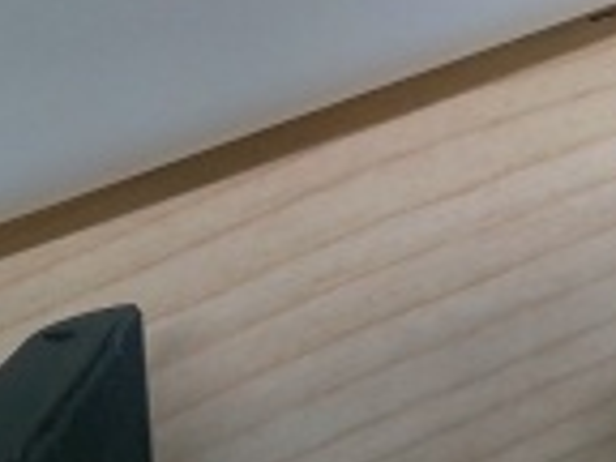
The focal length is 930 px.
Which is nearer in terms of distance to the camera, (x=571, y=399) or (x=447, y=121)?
(x=571, y=399)

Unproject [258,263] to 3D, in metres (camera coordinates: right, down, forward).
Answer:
(-0.006, 0.004, 0.122)

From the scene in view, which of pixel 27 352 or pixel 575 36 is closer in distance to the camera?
pixel 27 352

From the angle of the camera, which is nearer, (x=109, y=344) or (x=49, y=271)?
(x=109, y=344)

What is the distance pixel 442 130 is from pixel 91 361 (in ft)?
0.225

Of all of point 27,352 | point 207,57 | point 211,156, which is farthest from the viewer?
point 211,156

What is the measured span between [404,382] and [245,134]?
1.49 inches

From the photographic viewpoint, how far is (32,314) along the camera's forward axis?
119 millimetres

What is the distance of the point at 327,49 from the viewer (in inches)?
4.53

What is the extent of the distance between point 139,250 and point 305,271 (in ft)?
0.073

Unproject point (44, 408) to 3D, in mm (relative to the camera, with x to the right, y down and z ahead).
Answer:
(-21, 14, 75)

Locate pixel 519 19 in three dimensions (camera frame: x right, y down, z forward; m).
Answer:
(0.028, -0.028, 0.126)

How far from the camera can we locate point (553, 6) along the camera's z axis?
0.416ft

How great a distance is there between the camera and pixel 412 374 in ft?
0.368

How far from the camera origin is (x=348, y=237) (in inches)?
4.87

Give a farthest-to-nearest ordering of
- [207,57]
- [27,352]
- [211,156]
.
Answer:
1. [211,156]
2. [207,57]
3. [27,352]

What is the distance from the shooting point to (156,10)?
3.91 inches

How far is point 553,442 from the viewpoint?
0.349ft

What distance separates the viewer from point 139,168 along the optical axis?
118 mm

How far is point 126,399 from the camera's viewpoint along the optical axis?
88mm

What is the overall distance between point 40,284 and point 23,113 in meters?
0.027
